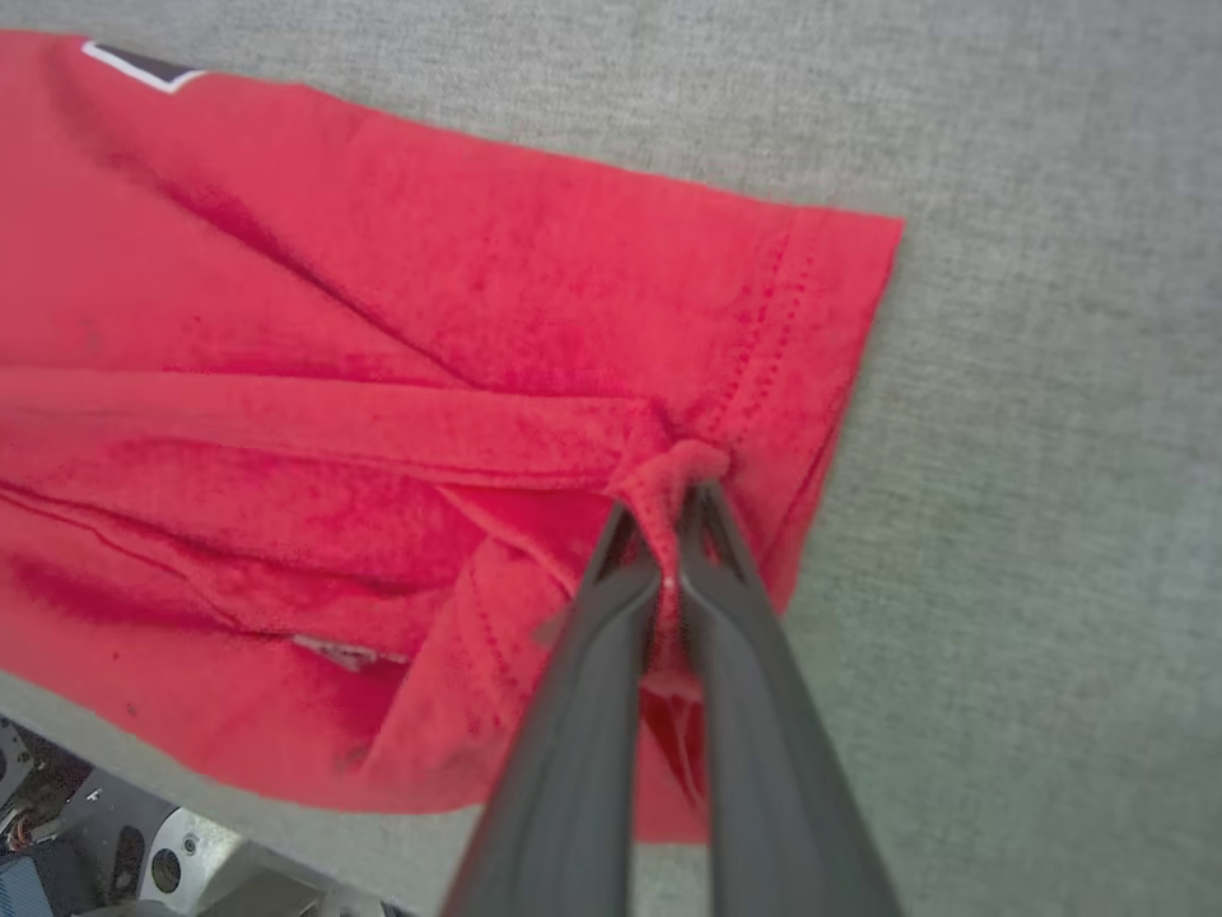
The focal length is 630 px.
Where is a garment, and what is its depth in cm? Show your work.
Pixel: (294, 345)
Edges: (230, 782), (381, 113)
Span in the image = sqrt((381 - 230)**2 + (782 - 113)**2) = 686 px
True span ~ 14.6 cm
Depth = focal length * true span / span in the image = 630 * 14.6 / 686 = 13.4 cm
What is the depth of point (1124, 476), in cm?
10.5
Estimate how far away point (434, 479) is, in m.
0.12
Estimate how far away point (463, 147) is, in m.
0.12
